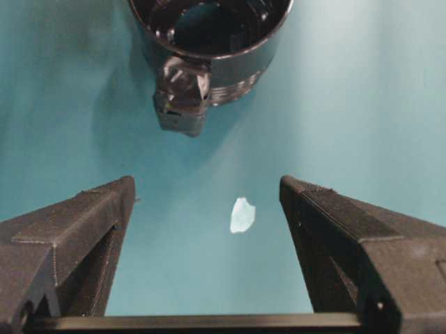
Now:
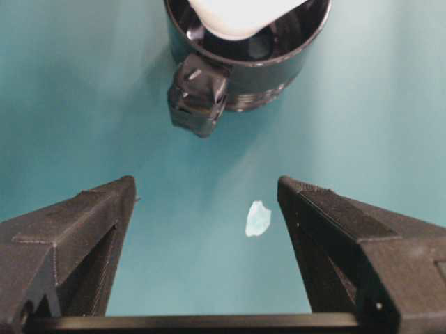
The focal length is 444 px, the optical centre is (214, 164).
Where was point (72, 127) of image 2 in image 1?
[54, 129]
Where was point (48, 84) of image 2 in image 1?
[28, 86]
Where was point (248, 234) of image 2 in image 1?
[233, 231]
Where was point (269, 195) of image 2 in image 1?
[253, 191]
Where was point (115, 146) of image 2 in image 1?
[97, 146]
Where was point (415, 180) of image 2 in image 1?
[400, 172]
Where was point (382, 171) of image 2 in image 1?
[366, 164]
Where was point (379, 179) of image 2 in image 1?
[363, 171]
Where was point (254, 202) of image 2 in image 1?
[238, 199]
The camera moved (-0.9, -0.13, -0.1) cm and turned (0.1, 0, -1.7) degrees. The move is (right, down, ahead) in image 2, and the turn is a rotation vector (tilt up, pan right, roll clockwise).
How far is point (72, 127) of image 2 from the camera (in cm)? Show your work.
Match in image 1: (54, 129)
Lens distortion: small
With the camera's turn undone = (54, 129) rotated by (-0.1, 0, 1.7) degrees = (55, 125)
Shift in x = 55 - 72 = -17 px
Pixels from centre = 55 - 214 = -159 px
Depth = (focal length * move right - pixels from centre * move ahead) / shift = (444 * (-0.9) - (-159) * (-0.1)) / (-17) = (-399.6 - 15.9) / (-17) = -415.5 / (-17) = 24.4 cm
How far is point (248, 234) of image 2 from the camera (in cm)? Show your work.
Match in image 1: (233, 231)
Lens distortion: small
With the camera's turn undone = (233, 231) rotated by (-0.1, 0, 1.7) degrees = (231, 232)
Shift in x = 231 - 248 = -17 px
Pixels from centre = 231 - 214 = 17 px
Depth = (focal length * move right - pixels from centre * move ahead) / shift = (444 * (-0.9) - 17 * (-0.1)) / (-17) = (-399.6 - (-1.7)) / (-17) = -397.9 / (-17) = 23.4 cm
